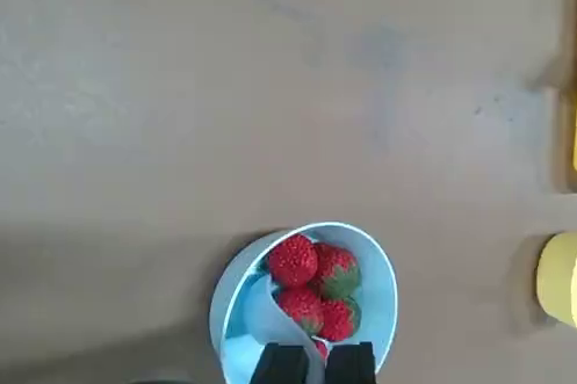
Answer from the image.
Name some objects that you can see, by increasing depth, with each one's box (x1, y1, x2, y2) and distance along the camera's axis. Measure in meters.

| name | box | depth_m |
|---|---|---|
| red strawberry | [267, 234, 318, 288] | 0.255 |
| red strawberry | [276, 287, 323, 335] | 0.258 |
| red strawberry | [311, 242, 361, 299] | 0.272 |
| red strawberry | [319, 298, 361, 342] | 0.282 |

